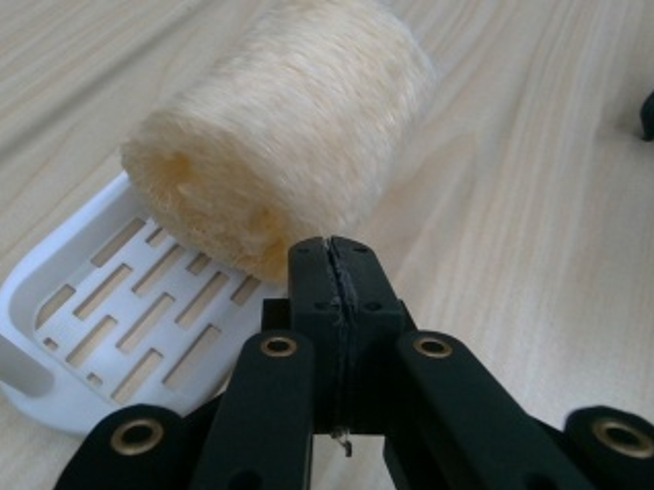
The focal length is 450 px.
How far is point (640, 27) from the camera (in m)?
0.242
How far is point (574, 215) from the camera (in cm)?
17.3
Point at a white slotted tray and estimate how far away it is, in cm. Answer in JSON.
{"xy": [75, 348], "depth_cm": 13.1}
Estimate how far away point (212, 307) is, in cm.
14.0
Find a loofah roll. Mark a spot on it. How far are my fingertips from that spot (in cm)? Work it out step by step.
Where the fingertips would meet: pixel (326, 277), depth ~ 11.4 cm
Loofah roll: pixel (282, 132), depth ~ 10.2 cm
Ahead = object depth - fingertip depth = 10.2 - 11.4 = -1.2 cm
Right of the fingertips ~ -1.1 cm
Down from the fingertips ~ -3.4 cm
Straight-line distance = sqrt(ahead**2 + right**2 + down**2) = sqrt((-1.2)**2 + (-1.1)**2 + (-3.4)**2) = 3.8 cm
